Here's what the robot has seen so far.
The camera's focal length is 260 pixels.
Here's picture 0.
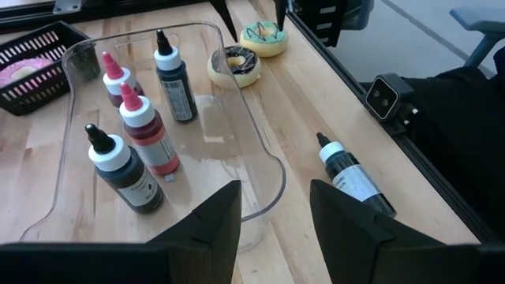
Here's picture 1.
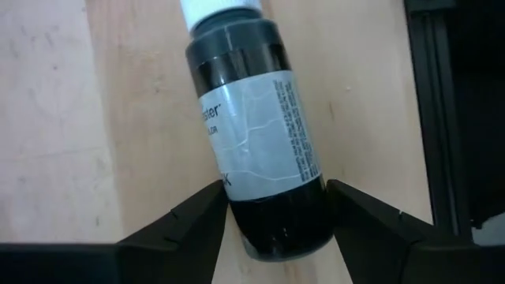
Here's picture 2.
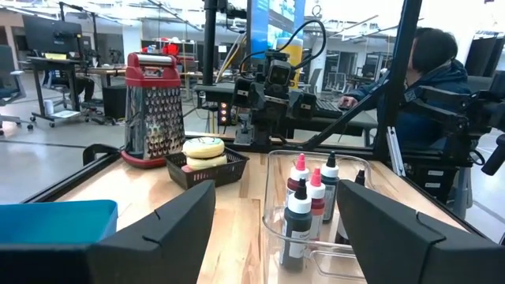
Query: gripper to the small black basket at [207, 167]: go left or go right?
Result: Left
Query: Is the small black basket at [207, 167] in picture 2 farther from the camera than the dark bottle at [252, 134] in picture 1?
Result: Yes
